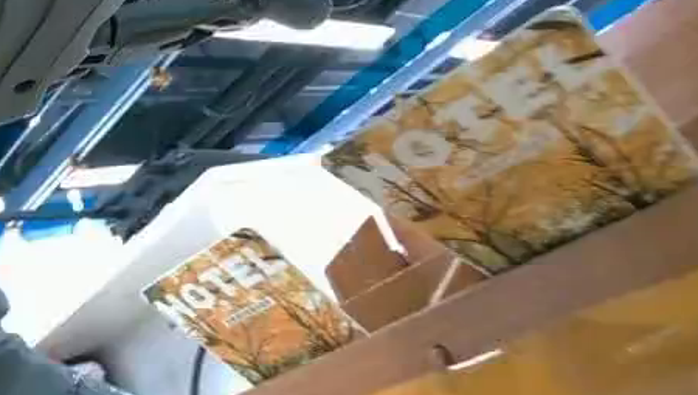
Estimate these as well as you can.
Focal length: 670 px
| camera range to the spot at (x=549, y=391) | 135 millimetres |
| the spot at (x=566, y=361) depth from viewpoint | 131 millimetres |
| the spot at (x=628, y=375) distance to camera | 123 millimetres |
